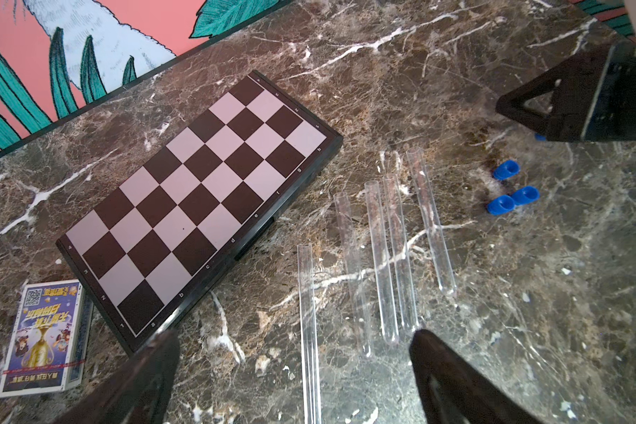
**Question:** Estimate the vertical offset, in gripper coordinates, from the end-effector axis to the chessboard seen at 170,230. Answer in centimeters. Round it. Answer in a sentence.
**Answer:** The gripper's vertical error to the chessboard seen at 170,230, expressed in its own frame, is 4 centimeters down.

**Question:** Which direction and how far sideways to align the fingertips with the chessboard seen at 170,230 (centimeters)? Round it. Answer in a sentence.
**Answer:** The lateral shift required before the jaws line up with the chessboard seen at 170,230 is 12 centimeters to the left.

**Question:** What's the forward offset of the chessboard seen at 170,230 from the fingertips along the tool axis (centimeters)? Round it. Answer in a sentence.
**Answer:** The forward offset of the chessboard seen at 170,230 from the gripper's fingertips along the gripper's axis is 14 centimeters.

